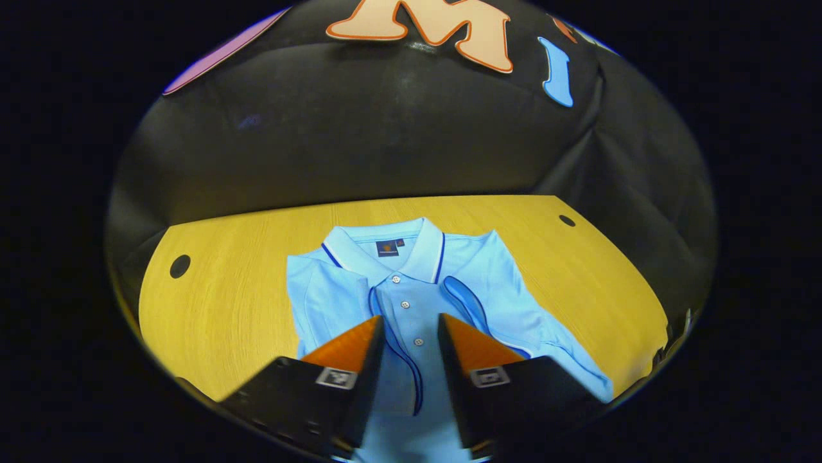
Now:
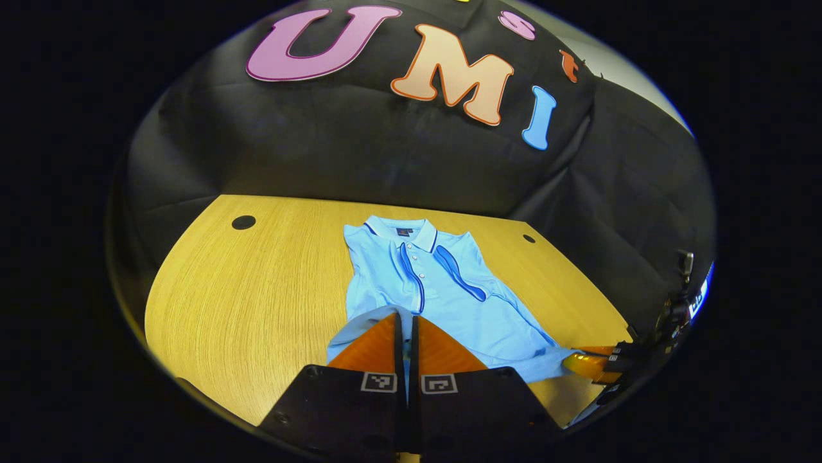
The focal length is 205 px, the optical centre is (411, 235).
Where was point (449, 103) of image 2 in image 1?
[432, 41]
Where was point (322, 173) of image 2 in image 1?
[258, 174]
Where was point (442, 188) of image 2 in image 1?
[444, 163]
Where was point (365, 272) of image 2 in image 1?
hidden
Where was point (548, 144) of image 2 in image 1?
[573, 100]
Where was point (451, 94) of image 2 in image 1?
[432, 31]
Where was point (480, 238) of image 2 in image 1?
[510, 233]
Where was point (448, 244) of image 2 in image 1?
[465, 259]
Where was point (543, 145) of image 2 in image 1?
[569, 101]
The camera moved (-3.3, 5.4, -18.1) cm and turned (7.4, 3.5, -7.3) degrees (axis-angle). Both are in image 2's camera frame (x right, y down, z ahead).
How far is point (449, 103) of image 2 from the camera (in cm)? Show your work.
Same point in image 1: (432, 41)
Lens distortion: too large to triangulate
Depth ≈ 39.0 cm
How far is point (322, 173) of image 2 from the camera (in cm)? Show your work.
Same point in image 1: (258, 174)
Lens distortion: too large to triangulate
Depth ≈ 41.9 cm
